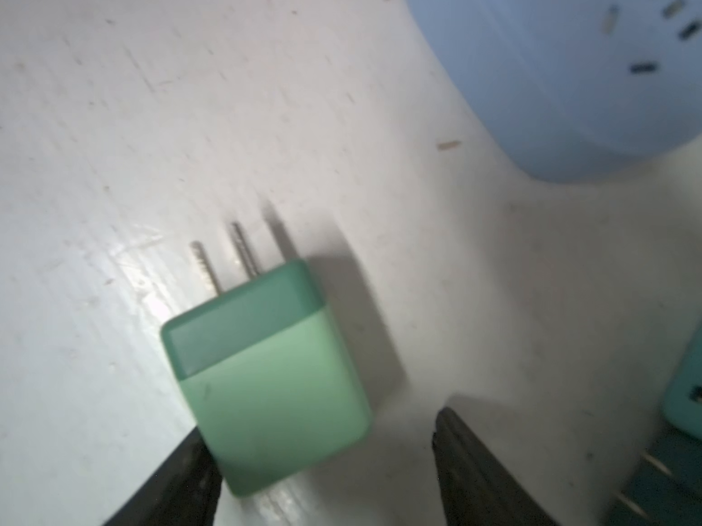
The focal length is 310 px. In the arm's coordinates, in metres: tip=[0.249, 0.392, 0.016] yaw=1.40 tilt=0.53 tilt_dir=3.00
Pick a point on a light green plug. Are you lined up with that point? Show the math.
Light green plug: at (265, 387)
Going straight down, the gripper lands at: (328, 423)
Error right in the image ≈ -0.015 m
Error up in the image ≈ 0.017 m
Image right, in the arm's axes = (cos(yaw), sin(yaw)) = (cos(1.40), sin(1.40)) = (0.170, 0.985)
Image up, in the arm's axes = (-sin(yaw), cos(yaw)) = (-0.985, 0.170)
Move = error right · image right + error up · image up = -0.015 · (0.170, 0.985) + 0.017 · (-0.985, 0.170) = (-0.019, -0.012) m
Goal = tip + move = (0.249, 0.392) + (-0.019, -0.012) = (0.230, 0.380) m
Distance to move = √((-0.019)² + (-0.012)²) = 0.022 m
Lined up (within 0.02 m)? 0.022 ≥ 0.02, so no
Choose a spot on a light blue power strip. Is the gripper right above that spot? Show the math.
Light blue power strip: at (604, 76)
Going straight down, the gripper lands at: (328, 423)
Error right in the image ≈ 0.068 m
Error up in the image ≈ 0.088 m
Image right, in the arm's axes = (cos(yaw), sin(yaw)) = (cos(1.40), sin(1.40)) = (0.170, 0.985)
Image up, in the arm's axes = (-sin(yaw), cos(yaw)) = (-0.985, 0.170)
Move = error right · image right + error up · image up = 0.068 · (0.170, 0.985) + 0.088 · (-0.985, 0.170) = (-0.075, 0.082) m
Goal = tip + move = (0.249, 0.392) + (-0.075, 0.082) = (0.174, 0.474) m
Distance to move = √((-0.075)² + 0.082²) = 0.111 m
Lined up (within 0.02 m)? 0.111 ≥ 0.02, so no
